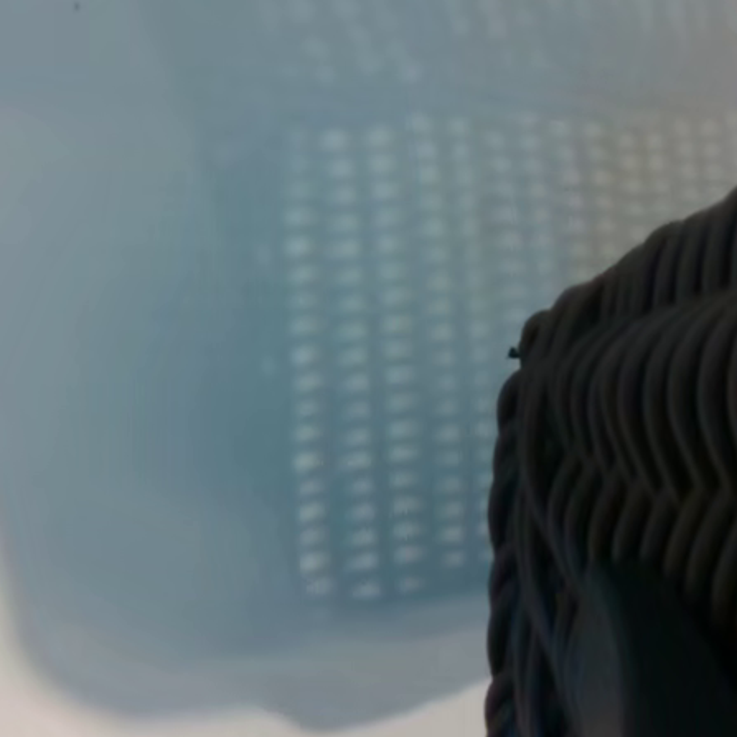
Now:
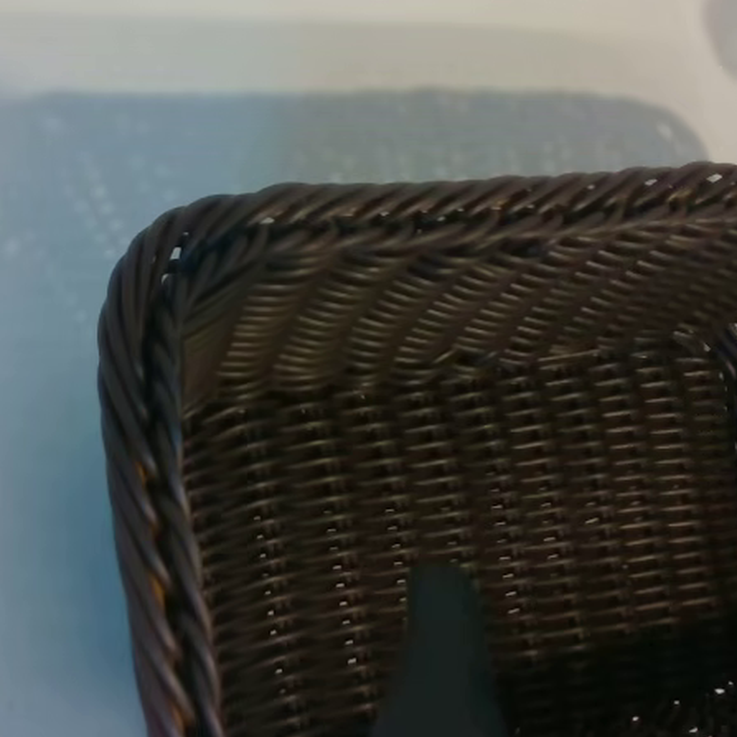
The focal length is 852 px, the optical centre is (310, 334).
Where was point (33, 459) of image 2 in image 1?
[376, 291]
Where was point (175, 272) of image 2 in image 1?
moved
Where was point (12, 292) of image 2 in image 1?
[394, 87]
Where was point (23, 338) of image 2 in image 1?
[394, 146]
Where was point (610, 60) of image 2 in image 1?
out of view
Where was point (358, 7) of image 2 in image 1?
out of view
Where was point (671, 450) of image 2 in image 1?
out of view
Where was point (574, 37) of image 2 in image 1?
out of view
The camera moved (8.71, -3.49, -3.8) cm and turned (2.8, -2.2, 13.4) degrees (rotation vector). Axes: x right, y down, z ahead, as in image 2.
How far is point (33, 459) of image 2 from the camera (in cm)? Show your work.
In image 1: (376, 291)
Lens distortion: small
Without the rotation = (376, 291) rotated by (-2.8, 2.2, -13.4) degrees = (402, 314)
Shift in x = 402 - 33 = 369 px
Pixels from centre = 402 - 310 = 92 px
Depth = (focal length · move right - pixels from centre · move ahead) / shift = (852 · 8.71 - 92 · (-3.8)) / 369 = (7420.92 - (-349.6)) / 369 = 7770.52 / 369 = 21.1 cm
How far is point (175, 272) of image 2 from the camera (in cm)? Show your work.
In image 1: it moved, so can't triangulate
Depth ≈ 15.1 cm
